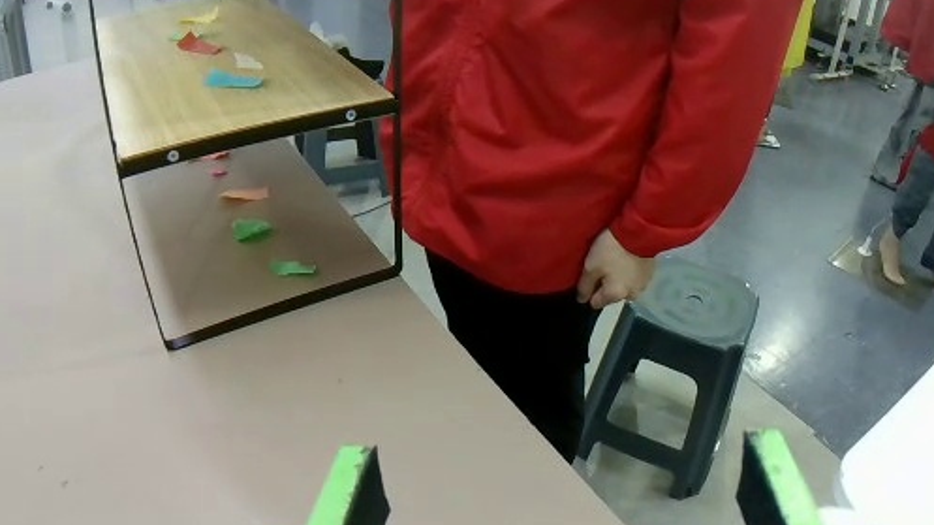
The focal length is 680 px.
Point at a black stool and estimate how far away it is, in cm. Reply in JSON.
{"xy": [675, 354], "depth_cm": 126.5}
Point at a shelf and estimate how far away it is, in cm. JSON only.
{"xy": [168, 111], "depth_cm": 43.1}
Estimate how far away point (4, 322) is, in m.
0.453
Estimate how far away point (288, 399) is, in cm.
44.4
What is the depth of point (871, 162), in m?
3.065
